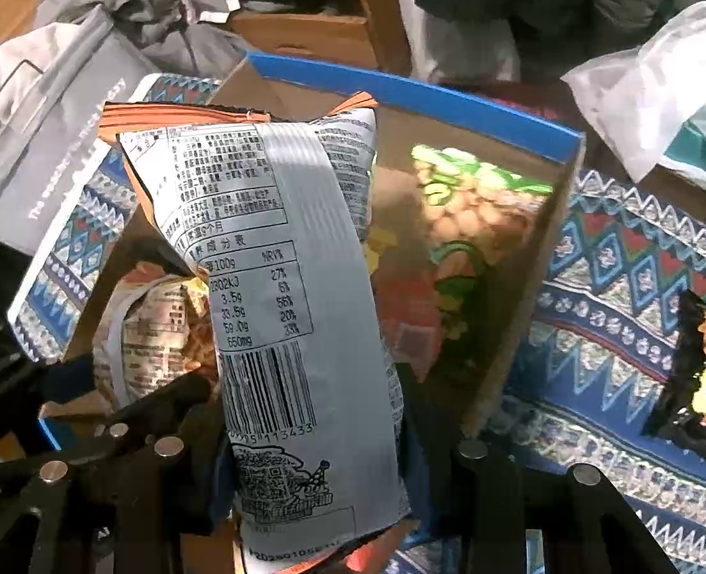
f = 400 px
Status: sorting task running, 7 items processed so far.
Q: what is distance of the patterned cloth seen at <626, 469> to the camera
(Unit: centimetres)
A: 19.7
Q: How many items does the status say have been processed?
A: The status says 7 items have been processed.
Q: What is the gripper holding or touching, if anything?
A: A snack packet, back side showing
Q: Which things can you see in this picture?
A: Snack packets, an open cardboard box, a patterned cloth, a grey bag, a white plastic bag and black gripper fingers
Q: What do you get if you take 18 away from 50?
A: Taking 18 away from 50 leaves 32.
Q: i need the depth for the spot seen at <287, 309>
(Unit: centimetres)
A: 7.6
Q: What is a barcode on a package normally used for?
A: It is normally scanned to identify the product, such as at a checkout.
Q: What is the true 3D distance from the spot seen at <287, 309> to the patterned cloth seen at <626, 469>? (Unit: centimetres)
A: 26.1
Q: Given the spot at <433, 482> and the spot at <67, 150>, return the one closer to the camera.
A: spot at <433, 482>
